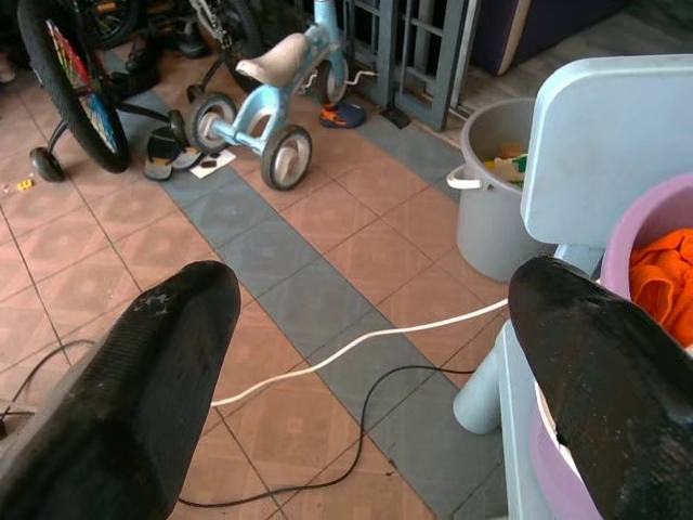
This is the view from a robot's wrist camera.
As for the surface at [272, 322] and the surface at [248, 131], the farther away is the surface at [248, 131].
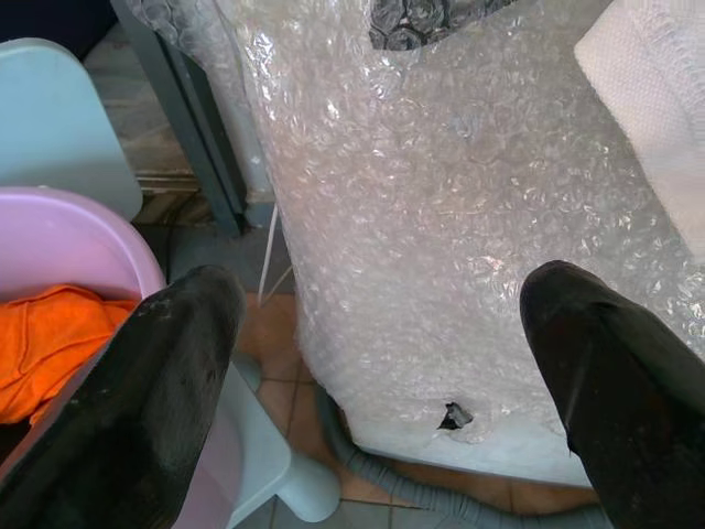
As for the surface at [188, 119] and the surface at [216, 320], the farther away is the surface at [188, 119].
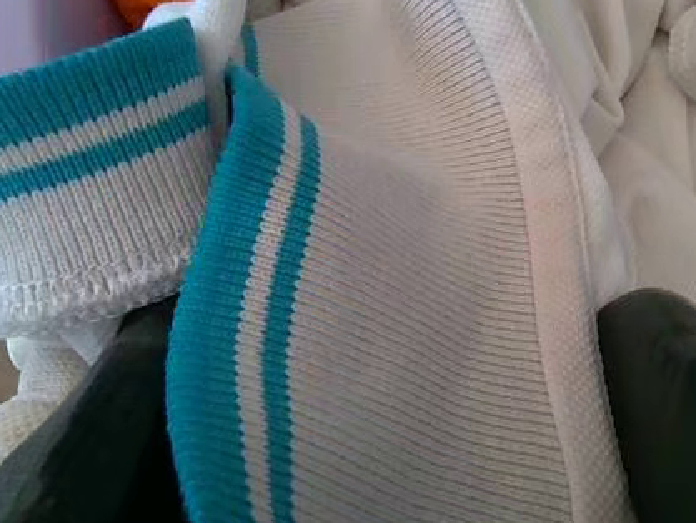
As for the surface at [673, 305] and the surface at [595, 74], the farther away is the surface at [595, 74].
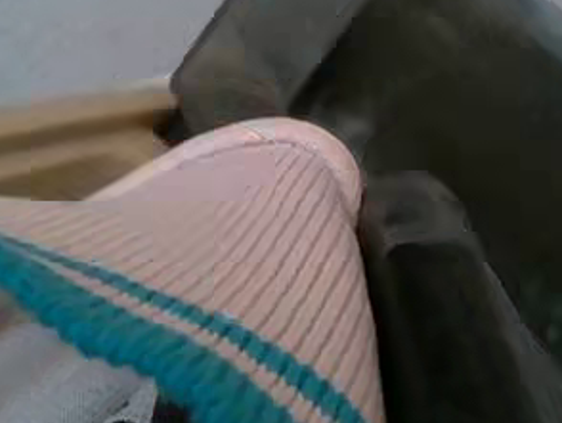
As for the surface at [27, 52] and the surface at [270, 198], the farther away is the surface at [27, 52].
